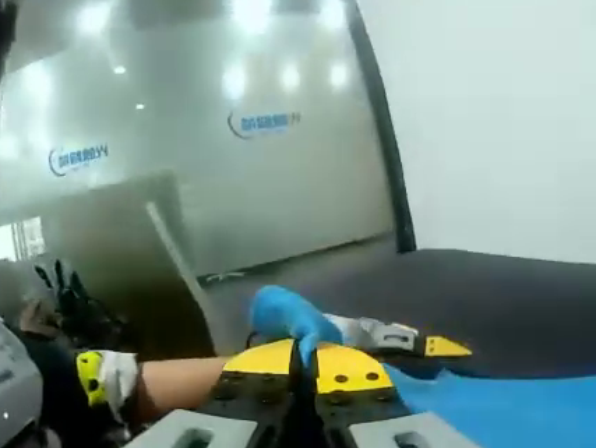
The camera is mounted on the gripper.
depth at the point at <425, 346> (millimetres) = 280
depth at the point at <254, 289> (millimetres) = 989
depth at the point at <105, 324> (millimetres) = 639
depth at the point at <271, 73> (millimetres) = 947
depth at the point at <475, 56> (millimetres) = 593
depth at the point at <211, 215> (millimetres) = 929
